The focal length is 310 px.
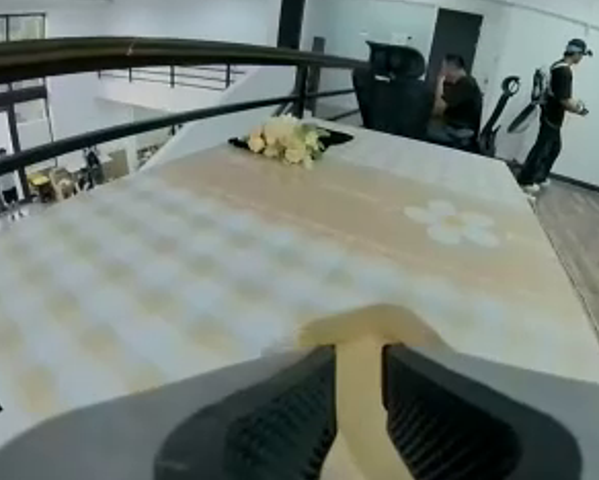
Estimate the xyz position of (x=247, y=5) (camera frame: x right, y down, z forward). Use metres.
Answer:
(-1.010, -3.783, 4.277)

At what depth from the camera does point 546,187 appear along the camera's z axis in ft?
9.780

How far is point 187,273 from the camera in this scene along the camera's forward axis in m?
0.368

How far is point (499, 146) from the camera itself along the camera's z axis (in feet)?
11.594

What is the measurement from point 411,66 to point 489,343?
1.350m

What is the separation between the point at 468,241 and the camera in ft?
1.548

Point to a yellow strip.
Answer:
[366, 329]

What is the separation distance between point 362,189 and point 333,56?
1.391 metres

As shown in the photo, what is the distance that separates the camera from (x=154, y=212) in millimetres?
479

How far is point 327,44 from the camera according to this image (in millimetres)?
5590

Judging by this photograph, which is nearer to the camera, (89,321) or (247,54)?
(89,321)

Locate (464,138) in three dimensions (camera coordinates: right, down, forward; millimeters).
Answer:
(932, -571, 1533)

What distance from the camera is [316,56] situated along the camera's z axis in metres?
1.469

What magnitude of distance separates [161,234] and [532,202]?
332.4 centimetres

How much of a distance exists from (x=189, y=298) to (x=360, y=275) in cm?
20.0

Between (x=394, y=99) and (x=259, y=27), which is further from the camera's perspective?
(x=259, y=27)

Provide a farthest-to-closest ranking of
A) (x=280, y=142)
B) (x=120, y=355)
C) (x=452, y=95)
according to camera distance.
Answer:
(x=452, y=95), (x=280, y=142), (x=120, y=355)

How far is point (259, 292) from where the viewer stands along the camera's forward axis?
35.2 cm
